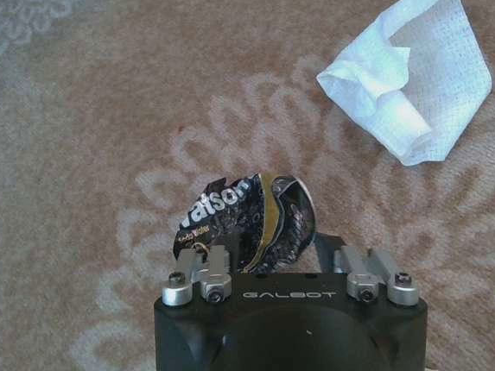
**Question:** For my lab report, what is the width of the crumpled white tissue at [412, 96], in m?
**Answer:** 0.103 metres

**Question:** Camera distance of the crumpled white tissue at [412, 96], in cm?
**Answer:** 25.5 centimetres

